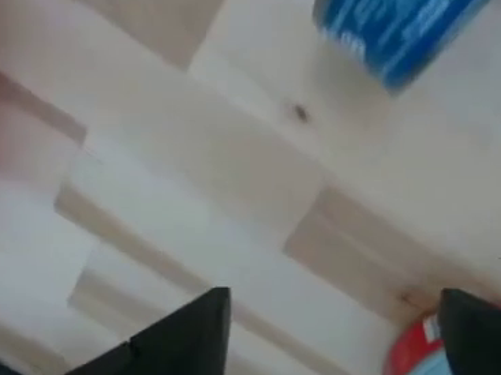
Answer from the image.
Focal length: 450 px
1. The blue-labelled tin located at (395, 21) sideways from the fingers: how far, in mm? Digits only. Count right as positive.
+13
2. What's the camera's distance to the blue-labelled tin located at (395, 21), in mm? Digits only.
104
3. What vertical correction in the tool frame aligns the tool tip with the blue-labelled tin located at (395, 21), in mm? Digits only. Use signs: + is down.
-65
